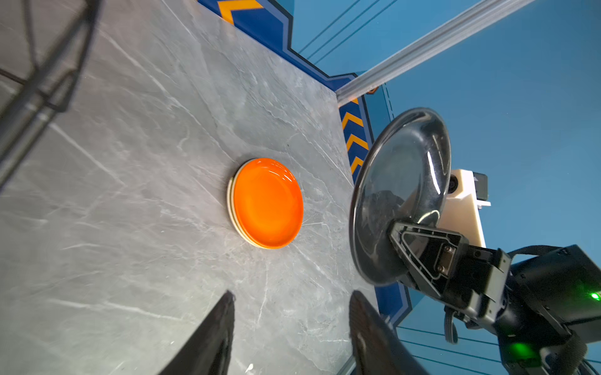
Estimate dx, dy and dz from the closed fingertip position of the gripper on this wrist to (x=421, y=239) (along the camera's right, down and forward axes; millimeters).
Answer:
(141, 5, 134)

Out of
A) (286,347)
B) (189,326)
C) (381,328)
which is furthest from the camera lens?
(286,347)

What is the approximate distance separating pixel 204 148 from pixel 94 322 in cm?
22.8

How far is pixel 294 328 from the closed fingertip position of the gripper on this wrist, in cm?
35.8

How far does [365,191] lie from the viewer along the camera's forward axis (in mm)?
162

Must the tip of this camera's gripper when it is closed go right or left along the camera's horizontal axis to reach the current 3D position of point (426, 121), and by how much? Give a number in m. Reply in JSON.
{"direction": "right", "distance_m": 0.121}

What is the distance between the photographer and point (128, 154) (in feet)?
0.846

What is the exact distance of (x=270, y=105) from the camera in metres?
0.475

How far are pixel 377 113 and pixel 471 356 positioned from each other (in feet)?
2.303

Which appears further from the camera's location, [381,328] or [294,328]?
[294,328]

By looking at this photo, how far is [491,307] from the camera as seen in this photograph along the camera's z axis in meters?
0.184

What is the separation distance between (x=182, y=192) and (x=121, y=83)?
14.9 centimetres

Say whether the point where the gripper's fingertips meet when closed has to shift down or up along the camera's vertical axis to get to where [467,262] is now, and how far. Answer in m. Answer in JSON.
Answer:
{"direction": "down", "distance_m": 0.021}

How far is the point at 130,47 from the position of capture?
0.286 meters

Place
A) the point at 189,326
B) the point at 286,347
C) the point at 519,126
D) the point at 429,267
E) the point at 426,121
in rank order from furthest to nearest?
the point at 519,126, the point at 286,347, the point at 189,326, the point at 429,267, the point at 426,121

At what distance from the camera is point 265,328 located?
1.135ft

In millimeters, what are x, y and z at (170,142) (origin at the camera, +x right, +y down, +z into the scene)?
(-173, -55, 298)

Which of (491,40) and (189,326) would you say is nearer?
(189,326)

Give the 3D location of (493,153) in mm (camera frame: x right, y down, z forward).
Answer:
(506, -72, 530)

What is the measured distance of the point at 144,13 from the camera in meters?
0.309

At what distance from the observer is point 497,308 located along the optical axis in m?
0.185

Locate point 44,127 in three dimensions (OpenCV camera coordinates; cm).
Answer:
(-24.9, -5.3, 21.1)

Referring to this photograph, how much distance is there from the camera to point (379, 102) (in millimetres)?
721

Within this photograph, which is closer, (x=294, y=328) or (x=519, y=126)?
(x=294, y=328)

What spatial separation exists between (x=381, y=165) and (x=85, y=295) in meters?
0.305

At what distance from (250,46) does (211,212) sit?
361 millimetres

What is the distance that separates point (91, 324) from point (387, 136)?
318 millimetres
